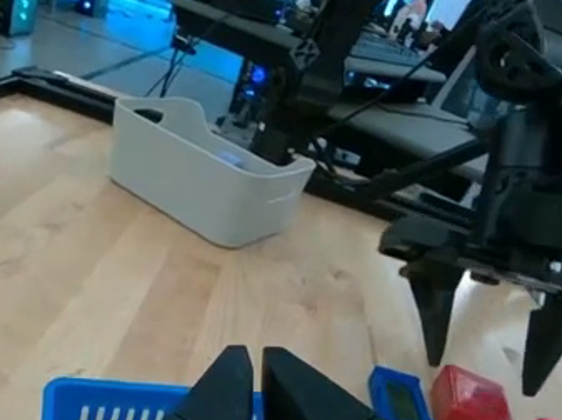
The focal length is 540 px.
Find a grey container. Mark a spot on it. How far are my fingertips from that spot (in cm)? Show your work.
Where the fingertips would meet: at (254, 365), depth ≈ 11.0 cm
Grey container: at (227, 195), depth ≈ 50.3 cm
Ahead = object depth − fingertip depth = 50.3 − 11.0 = 39.3 cm
Right of the fingertips ≈ 1.2 cm
Down from the fingertips ≈ -8.9 cm
Straight-line distance = √(ahead² + right² + down²) = √(39.3² + 1.2² + (-8.9)²) = 40.3 cm
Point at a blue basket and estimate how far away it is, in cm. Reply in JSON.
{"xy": [102, 414], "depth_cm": 25.0}
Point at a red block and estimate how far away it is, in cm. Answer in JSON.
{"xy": [469, 404], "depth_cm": 37.2}
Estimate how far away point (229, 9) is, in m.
1.15
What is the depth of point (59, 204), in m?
0.51
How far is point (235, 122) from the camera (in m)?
0.78
